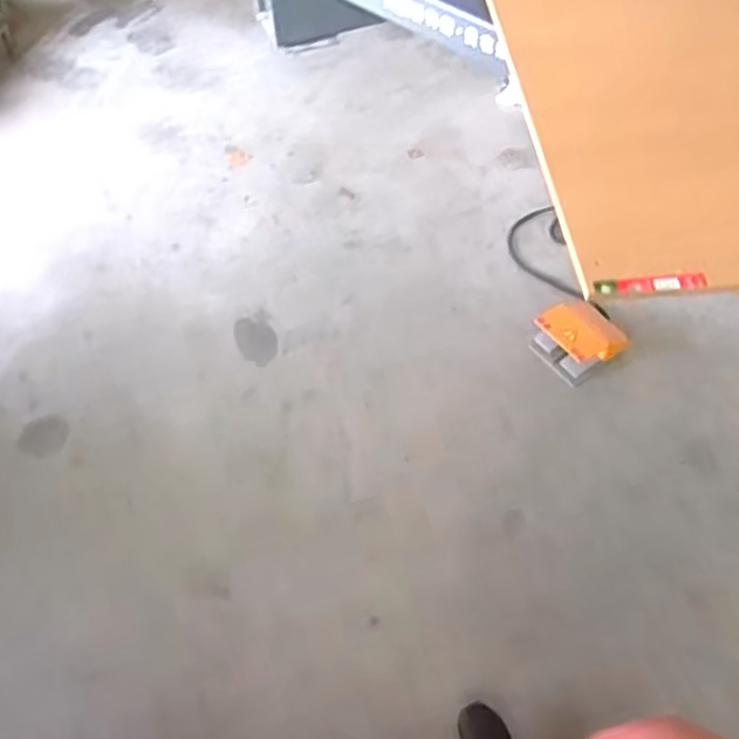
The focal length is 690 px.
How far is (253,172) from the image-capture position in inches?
87.93

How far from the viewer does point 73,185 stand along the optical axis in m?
2.234

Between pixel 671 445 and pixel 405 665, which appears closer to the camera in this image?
pixel 405 665

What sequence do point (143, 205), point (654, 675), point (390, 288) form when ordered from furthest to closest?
point (143, 205) → point (390, 288) → point (654, 675)

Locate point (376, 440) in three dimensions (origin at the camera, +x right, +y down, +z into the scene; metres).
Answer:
(0.017, 0.178, 1.713)

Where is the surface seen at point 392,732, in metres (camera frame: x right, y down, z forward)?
(0.049, 0.758, 1.438)

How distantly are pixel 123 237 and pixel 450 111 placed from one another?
1.188 metres

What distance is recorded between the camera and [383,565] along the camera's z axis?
5.220ft

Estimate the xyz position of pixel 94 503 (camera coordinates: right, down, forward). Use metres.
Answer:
(-0.652, 0.316, 1.632)

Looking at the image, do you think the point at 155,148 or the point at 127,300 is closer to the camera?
the point at 127,300

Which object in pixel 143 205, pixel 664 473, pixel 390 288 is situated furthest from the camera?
pixel 143 205

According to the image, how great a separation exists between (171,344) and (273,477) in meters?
0.505

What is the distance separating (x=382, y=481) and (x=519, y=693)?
0.547m

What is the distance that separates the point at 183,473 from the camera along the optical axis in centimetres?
165.0

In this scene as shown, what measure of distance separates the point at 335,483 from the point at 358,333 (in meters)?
0.432

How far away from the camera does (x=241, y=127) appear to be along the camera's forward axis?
2.450 meters

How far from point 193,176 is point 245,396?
2.850 ft

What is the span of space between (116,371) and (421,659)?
1.056m

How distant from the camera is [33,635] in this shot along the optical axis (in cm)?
151.6

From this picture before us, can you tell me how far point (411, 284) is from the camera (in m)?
1.963

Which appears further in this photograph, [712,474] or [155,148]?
[155,148]

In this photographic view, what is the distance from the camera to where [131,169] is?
7.515 feet

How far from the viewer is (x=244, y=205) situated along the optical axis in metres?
2.160
